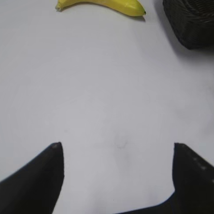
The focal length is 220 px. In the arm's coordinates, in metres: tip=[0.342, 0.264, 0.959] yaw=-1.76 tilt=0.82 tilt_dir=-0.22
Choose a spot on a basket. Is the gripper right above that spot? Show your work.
Basket: pixel (207, 27)
Going straight down, the gripper lands at: (109, 192)
Error right in the image ≈ 0.152 m
Error up in the image ≈ 0.245 m
Image right, in the arm's axes = (cos(yaw), sin(yaw)) = (cos(-1.76), sin(-1.76)) = (-0.188, -0.982)
Image up, in the arm's axes = (-sin(yaw), cos(yaw)) = (0.982, -0.188)
Move = error right × image right + error up × image up = 0.152 × (-0.188, -0.982) + 0.245 × (0.982, -0.188) = (0.212, -0.195) m
Target = tip + move = (0.342, 0.264) + (0.212, -0.195) = (0.554, 0.069) m
Distance to move = √(0.212² + (-0.195)²) = 0.288 m
Lined up (within 0.02 m)? 0.288 ≥ 0.02, so no
